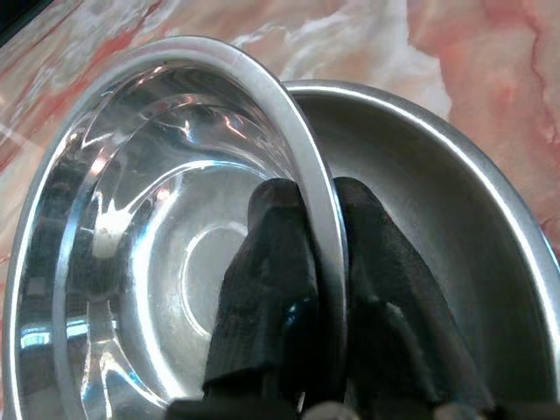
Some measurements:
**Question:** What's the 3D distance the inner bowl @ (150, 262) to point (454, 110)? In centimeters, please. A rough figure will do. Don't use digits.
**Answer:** Fifteen centimetres.

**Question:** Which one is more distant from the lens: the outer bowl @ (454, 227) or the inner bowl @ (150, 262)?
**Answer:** The inner bowl.

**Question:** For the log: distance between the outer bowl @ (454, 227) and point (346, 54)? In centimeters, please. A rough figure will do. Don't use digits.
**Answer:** Fourteen centimetres.

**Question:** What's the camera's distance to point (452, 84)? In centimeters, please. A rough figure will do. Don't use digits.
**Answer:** Sixteen centimetres.

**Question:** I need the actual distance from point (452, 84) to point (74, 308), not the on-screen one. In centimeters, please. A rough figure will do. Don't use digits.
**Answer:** Twenty centimetres.

